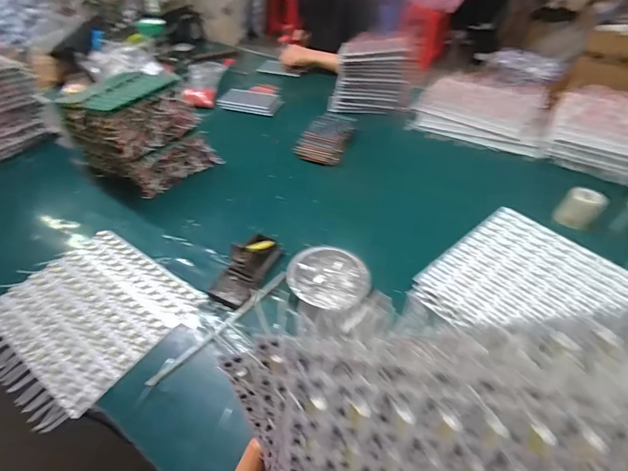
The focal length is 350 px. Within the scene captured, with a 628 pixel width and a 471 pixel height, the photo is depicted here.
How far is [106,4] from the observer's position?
1.284 meters

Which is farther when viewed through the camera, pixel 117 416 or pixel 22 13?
pixel 22 13

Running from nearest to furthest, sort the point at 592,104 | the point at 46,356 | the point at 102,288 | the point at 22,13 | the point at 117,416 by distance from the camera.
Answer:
the point at 117,416
the point at 46,356
the point at 102,288
the point at 592,104
the point at 22,13

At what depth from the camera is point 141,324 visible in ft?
1.758

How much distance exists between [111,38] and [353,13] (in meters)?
0.833

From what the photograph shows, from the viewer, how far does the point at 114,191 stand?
76.3cm

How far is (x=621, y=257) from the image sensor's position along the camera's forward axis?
81.9 centimetres

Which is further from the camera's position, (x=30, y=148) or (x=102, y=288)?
(x=30, y=148)

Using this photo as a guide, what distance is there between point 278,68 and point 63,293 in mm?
1051

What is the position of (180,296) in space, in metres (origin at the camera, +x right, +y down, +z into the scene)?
(-0.229, 0.103, 0.577)

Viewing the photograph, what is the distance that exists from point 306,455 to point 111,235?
0.607 metres

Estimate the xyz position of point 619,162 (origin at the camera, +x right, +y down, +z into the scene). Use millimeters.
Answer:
(677, -163, 868)

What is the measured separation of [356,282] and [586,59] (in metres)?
2.532

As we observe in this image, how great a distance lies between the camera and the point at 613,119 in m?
0.932

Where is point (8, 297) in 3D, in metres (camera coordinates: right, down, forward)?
(-0.534, 0.109, 0.562)

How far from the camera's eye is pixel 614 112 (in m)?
0.945

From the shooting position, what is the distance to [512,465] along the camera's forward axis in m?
0.207

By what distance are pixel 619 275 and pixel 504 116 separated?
557mm

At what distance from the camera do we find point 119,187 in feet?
2.499

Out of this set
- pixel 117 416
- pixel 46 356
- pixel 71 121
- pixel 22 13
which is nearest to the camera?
pixel 117 416

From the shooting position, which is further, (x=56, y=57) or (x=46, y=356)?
(x=56, y=57)

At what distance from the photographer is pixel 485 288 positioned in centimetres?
60.4

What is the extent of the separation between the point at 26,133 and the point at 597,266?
4.481 feet
